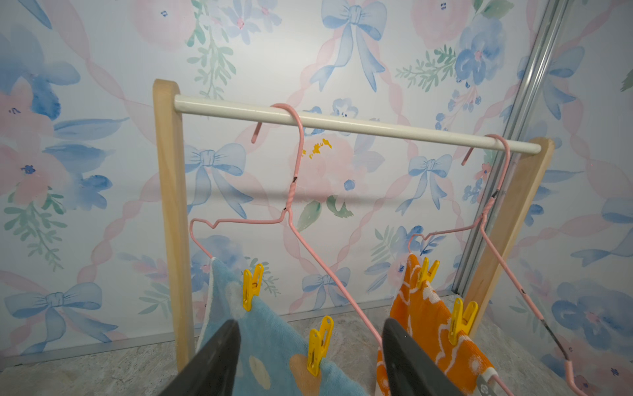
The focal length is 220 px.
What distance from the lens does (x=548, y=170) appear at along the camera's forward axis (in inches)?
22.29

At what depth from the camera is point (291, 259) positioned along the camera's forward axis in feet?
1.813

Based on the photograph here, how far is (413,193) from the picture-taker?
61.1 cm

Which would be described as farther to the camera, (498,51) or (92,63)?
(498,51)

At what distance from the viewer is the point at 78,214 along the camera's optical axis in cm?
39.3

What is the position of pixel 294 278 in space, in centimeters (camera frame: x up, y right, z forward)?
(-18.6, -4.4, 57.2)

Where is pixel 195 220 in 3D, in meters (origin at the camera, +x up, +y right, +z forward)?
(-0.037, -0.240, 0.458)

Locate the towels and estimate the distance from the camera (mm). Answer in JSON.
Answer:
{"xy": [428, 318], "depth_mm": 336}

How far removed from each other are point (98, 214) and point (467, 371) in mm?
609

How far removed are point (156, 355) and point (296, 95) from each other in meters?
0.569

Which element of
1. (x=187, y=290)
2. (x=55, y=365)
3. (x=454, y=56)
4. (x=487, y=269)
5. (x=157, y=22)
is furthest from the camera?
(x=454, y=56)

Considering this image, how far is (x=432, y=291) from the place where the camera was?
34.5cm

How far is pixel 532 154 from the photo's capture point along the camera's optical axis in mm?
279

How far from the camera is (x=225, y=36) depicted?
0.386m

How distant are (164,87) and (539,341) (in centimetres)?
92.4

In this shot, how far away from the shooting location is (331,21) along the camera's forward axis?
1.410 feet

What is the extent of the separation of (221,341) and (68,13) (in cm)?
50.1

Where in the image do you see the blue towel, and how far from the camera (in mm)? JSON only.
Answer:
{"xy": [274, 328], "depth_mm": 255}

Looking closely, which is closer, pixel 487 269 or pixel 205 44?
pixel 487 269
